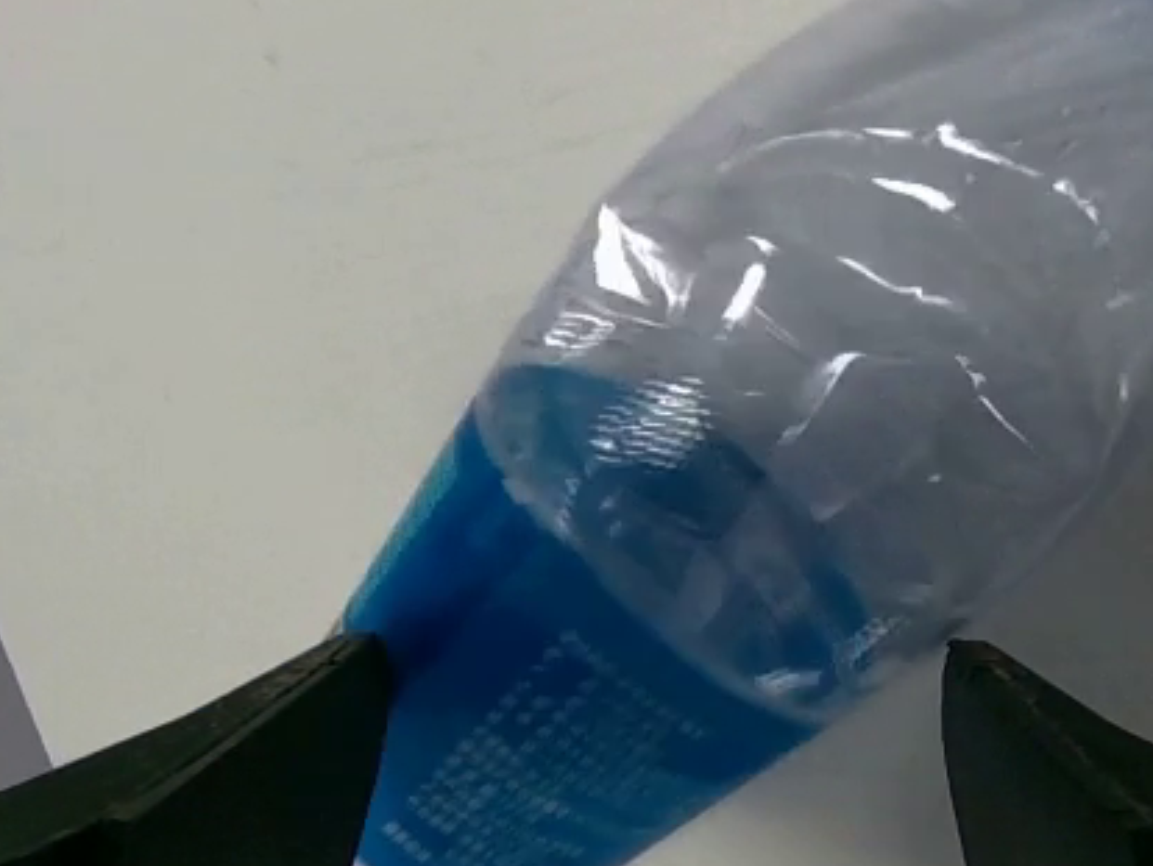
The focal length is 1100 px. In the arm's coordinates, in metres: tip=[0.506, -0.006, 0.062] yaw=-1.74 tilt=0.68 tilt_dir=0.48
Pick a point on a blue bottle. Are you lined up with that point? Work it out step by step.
Blue bottle: at (836, 363)
Where the gripper would land if lowered straight down: (661, 662)
Offset right in the image ≈ 0.014 m
Offset up in the image ≈ 0.038 m
Image right, in the arm's axes = (cos(yaw), sin(yaw)) = (cos(-1.74), sin(-1.74)) = (-0.168, -0.986)
Image up, in the arm's axes = (-sin(yaw), cos(yaw)) = (0.986, -0.168)
Move = offset right * image right + offset up * image up = 0.014 * (-0.168, -0.986) + 0.038 * (0.986, -0.168) = (0.035, -0.020) m
New position = tip + move = (0.506, -0.006) + (0.035, -0.020) = (0.541, -0.026) m
Distance to move = sqrt(0.035^2 + (-0.020)^2) = 0.040 m
Lined up (within 0.02 m)? 0.040 >= 0.02, so no
